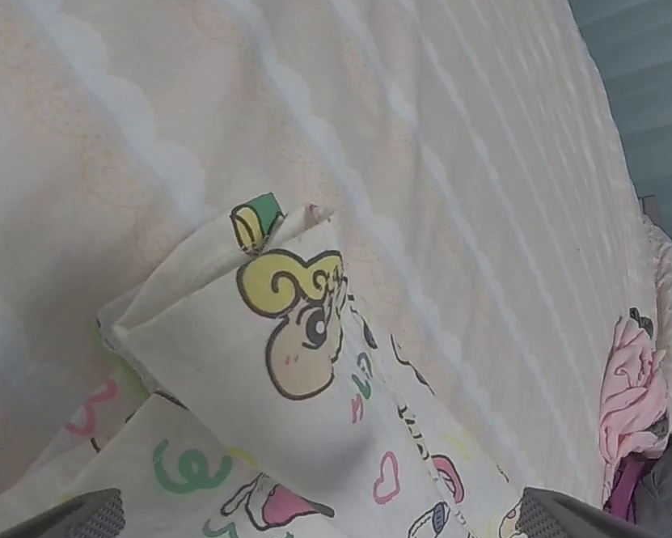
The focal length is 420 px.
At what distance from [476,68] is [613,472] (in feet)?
2.035

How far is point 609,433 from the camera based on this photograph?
1.657 feet

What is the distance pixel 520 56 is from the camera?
452 mm

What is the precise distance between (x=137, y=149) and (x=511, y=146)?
1.113ft

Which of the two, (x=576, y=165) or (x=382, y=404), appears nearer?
(x=382, y=404)

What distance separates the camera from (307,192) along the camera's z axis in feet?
0.594

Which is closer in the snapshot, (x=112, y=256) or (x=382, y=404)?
(x=112, y=256)

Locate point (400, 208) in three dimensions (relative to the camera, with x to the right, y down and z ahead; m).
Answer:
(0.035, -0.033, 0.228)

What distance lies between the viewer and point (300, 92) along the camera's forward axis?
188 millimetres

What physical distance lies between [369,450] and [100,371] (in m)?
0.093

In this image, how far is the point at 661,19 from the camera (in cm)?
96.9

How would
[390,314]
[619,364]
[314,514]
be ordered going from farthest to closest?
1. [619,364]
2. [390,314]
3. [314,514]

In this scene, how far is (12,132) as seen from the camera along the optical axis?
0.335ft

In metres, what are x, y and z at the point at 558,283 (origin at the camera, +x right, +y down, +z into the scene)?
(0.236, 0.013, 0.415)

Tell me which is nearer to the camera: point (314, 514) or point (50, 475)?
point (50, 475)

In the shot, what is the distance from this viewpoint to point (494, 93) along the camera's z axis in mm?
363

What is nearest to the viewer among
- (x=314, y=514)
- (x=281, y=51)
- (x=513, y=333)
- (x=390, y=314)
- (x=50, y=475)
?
(x=50, y=475)

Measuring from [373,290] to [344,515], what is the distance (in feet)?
0.340

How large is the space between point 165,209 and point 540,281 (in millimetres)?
348

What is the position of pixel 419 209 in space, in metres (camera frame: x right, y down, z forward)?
(0.048, -0.035, 0.241)

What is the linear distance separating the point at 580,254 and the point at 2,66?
0.575 m

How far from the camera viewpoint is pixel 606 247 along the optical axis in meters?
0.645

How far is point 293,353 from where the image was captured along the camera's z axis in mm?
107
